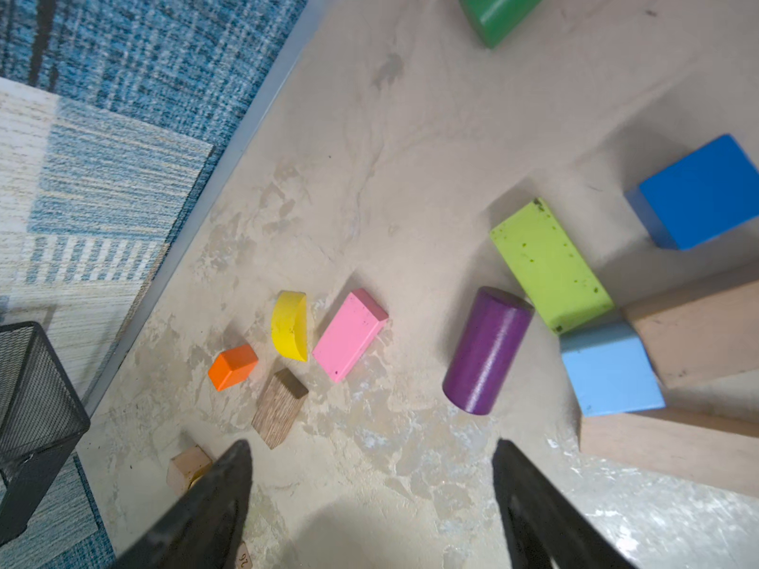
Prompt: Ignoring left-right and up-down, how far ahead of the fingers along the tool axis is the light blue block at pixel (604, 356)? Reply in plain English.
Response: It's 4.8 cm.

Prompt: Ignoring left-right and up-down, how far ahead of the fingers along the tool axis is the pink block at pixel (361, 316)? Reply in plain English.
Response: It's 12.1 cm.

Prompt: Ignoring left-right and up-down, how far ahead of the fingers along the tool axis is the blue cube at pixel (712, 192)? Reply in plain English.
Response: It's 5.7 cm.

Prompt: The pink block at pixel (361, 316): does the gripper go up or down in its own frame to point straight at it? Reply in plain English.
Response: It's down in the gripper's frame.

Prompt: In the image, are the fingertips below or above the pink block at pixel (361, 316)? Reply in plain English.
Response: In the image, the fingertips are below the pink block at pixel (361, 316).

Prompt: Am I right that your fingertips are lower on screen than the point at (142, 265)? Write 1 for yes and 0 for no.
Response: 1.

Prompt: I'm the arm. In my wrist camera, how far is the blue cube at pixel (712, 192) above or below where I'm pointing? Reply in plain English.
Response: A correction of 6.3 cm up.

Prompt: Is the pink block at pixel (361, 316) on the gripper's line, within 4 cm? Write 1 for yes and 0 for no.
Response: 1

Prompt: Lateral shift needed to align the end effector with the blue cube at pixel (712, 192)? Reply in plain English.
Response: About 12.4 cm to the right, I think.

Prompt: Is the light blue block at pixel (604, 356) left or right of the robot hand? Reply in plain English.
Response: Right, I think.

